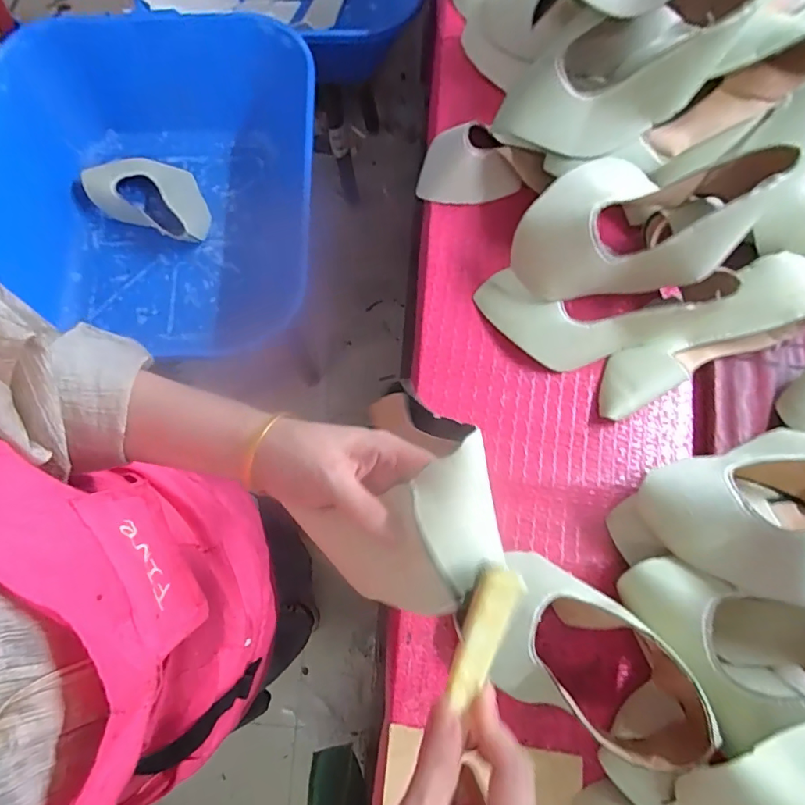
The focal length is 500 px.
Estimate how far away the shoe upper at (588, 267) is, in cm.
51.1
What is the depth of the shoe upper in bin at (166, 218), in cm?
87.2
